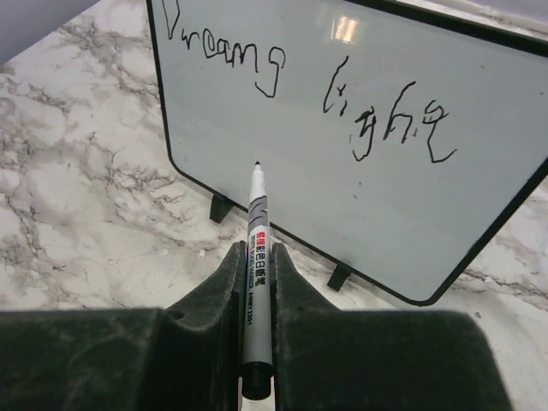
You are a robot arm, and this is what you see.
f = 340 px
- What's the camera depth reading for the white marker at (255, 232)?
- 148mm.
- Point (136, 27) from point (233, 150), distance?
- 396mm.
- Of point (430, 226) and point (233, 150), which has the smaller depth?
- Point (430, 226).
